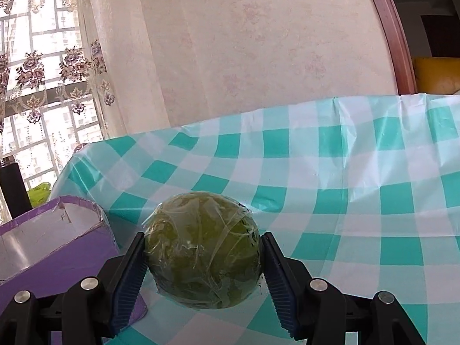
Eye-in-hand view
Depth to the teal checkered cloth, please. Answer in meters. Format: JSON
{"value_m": 0.287}
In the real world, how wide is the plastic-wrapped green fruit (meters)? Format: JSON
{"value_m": 0.049}
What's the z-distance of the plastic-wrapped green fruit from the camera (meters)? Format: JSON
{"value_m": 0.096}
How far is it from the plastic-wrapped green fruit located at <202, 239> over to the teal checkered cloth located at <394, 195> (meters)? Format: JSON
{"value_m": 0.352}
